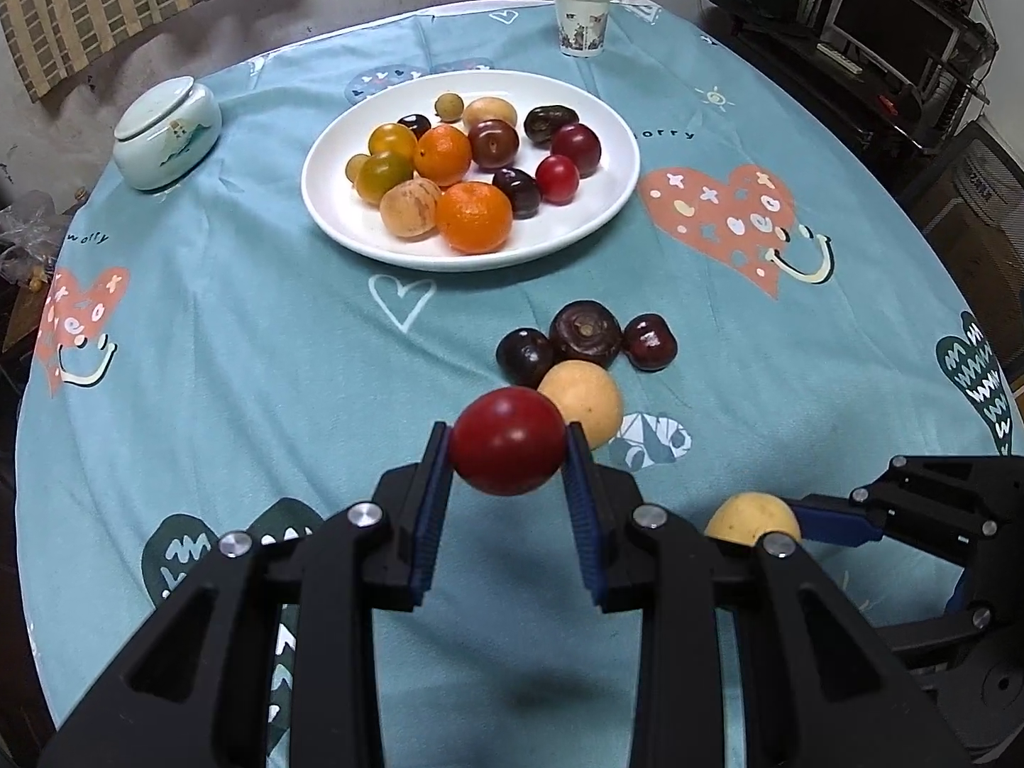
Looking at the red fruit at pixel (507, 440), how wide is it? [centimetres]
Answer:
Something like 3.0 centimetres.
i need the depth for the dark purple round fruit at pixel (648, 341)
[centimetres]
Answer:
Roughly 23.1 centimetres.
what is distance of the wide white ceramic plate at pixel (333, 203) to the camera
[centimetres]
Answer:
Roughly 29.4 centimetres from the viewpoint.
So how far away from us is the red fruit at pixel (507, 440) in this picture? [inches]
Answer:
Roughly 4.1 inches.
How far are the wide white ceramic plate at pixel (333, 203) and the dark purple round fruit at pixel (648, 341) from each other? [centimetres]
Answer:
That's roughly 23.4 centimetres.
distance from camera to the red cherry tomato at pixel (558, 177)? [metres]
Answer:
I'd estimate 0.282 metres.
